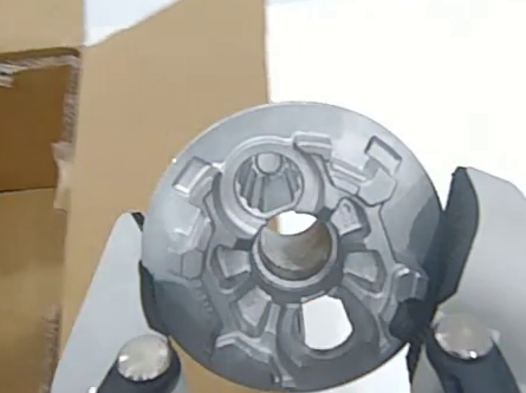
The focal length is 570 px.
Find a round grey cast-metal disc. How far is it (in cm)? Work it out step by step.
Position in the image: (234, 281)
Edges: (266, 388), (309, 103)
Size in the image = sqrt((309 - 266)**2 + (388 - 103)**2) = 288 px
True size ~ 5.4 cm
Depth = focal length * true size / size in the image = 570 * 5.4 / 288 = 10.7 cm
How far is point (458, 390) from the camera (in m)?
0.08
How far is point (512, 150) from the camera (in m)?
0.44
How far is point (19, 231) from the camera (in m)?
0.44
